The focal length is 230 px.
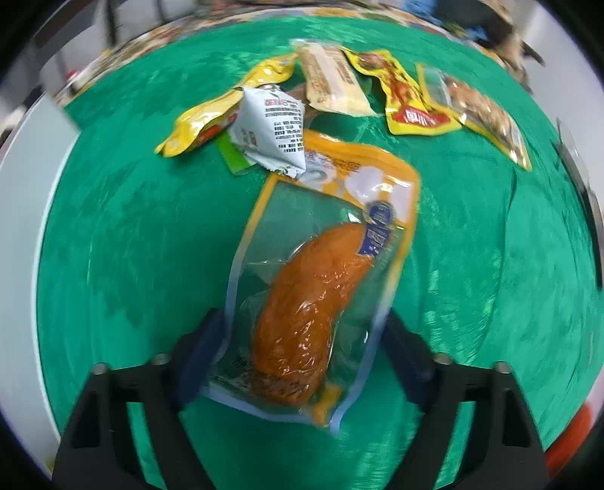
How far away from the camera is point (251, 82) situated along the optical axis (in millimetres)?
141

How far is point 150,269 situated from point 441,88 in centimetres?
27.6

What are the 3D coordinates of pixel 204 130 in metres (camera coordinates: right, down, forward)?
(-0.060, -0.076, 0.126)

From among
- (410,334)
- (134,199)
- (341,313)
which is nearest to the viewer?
(410,334)

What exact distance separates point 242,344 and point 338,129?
5.86 inches

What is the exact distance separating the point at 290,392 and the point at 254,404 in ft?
0.082

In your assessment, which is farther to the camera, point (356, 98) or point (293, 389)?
point (356, 98)

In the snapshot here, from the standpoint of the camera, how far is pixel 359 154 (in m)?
0.136

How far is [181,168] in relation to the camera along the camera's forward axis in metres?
0.140

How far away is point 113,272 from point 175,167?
3.35 inches

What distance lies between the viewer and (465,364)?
102 millimetres

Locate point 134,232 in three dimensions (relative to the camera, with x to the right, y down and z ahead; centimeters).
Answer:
(-10.9, -1.1, 12.7)

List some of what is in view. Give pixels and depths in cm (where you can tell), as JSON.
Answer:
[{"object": "crumpled white packet", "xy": [270, 126]}, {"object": "beige wrapper", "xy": [332, 83], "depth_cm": 11.0}, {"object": "clear orange-edged pouch", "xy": [321, 286]}, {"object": "green cloth", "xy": [490, 283], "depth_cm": 11.6}]

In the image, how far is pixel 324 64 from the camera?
4.46 inches

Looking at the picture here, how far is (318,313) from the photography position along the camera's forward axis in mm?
97

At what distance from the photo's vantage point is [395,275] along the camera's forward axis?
0.112m

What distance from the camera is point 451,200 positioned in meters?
0.133

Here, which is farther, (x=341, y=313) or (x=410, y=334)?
(x=341, y=313)
